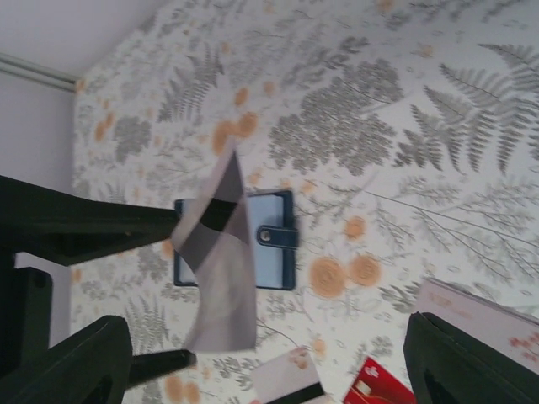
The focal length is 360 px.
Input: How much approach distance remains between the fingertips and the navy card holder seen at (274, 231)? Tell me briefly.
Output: About 9.7 inches.
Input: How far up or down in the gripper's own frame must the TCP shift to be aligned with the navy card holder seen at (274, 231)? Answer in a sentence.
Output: Move the gripper 4.3 inches down.
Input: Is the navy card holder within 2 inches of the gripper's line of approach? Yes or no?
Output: No.
